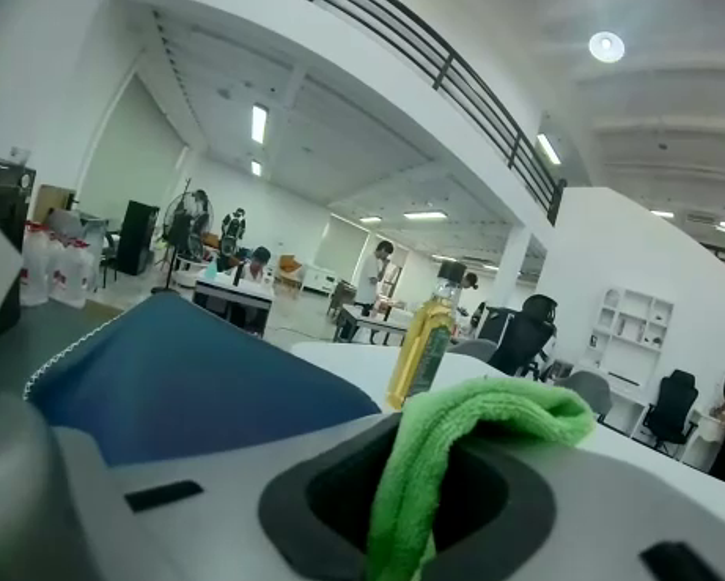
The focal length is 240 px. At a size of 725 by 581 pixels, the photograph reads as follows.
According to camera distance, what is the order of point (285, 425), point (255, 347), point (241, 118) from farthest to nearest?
point (241, 118) → point (255, 347) → point (285, 425)

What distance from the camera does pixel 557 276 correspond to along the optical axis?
291.6cm

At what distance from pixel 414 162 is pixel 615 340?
369.6 cm

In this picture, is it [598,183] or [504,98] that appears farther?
[598,183]

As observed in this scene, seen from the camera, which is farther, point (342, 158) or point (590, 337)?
point (342, 158)

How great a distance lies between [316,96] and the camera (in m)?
2.332

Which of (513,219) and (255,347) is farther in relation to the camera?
(513,219)

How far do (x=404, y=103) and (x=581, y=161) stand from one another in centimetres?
486.3

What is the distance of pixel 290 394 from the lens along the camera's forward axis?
16.3 cm

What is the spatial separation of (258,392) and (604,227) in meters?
4.452

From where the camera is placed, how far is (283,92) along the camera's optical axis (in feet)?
7.802

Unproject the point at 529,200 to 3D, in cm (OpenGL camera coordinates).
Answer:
(229.5, 131.4, -269.6)

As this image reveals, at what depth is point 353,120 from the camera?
2.595 m

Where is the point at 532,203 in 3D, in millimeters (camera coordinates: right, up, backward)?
(2390, 1296, -2742)

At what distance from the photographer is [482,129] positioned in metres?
2.404

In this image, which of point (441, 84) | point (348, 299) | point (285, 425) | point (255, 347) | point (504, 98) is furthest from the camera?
point (348, 299)

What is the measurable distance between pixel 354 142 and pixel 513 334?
3242 mm

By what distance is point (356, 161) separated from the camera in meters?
3.723

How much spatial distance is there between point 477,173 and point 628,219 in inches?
103.35

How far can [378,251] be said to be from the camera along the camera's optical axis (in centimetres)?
306.9

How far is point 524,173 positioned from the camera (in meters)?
2.900

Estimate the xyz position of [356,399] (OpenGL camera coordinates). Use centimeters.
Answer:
(-0.7, -8.1, -16.8)

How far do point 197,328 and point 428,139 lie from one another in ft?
8.313
